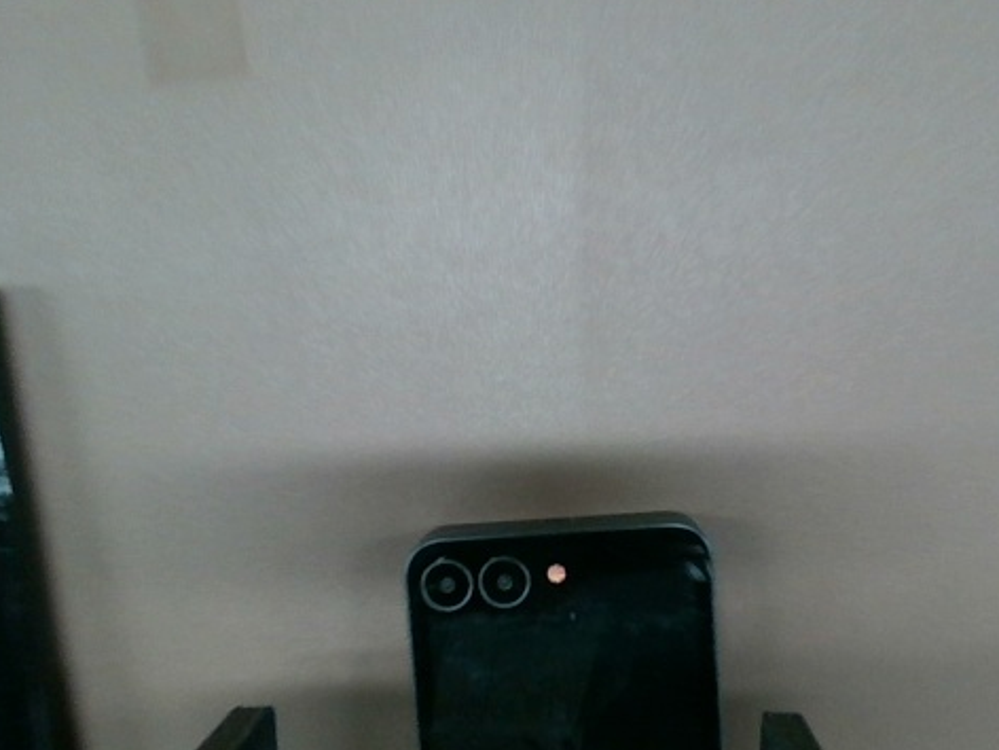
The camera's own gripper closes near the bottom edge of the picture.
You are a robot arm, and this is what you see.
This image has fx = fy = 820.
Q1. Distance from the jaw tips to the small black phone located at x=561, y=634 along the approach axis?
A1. approximately 0.8 inches

